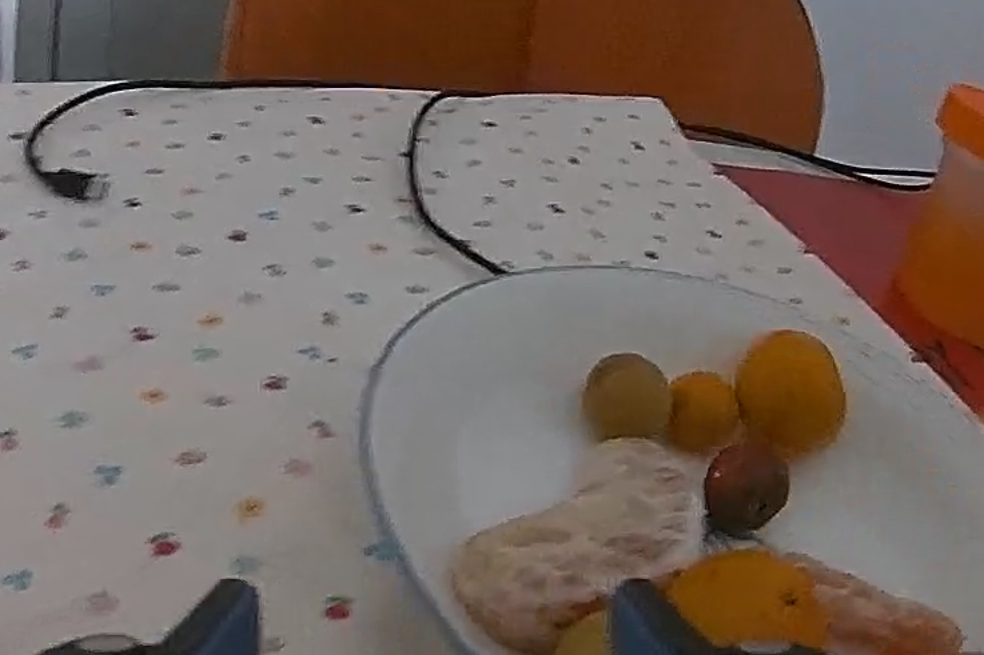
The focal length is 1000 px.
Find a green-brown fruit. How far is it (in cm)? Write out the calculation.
Location: (628, 396)
Endpoints: (580, 397), (672, 397)
Size in pixels = 672 - 580 = 92 px
Real size ≈ 2.7 cm
Depth = focal length · real size / size in pixels = 1000 · 2.7 / 92 = 29.3 cm
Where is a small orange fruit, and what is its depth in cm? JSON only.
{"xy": [701, 410], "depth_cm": 29.2}
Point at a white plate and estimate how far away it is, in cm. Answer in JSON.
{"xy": [492, 396], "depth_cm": 28.0}
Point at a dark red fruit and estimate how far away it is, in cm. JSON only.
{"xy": [748, 486], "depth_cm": 26.4}
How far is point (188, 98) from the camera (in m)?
0.456
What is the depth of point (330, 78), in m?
0.623
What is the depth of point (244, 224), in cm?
36.9
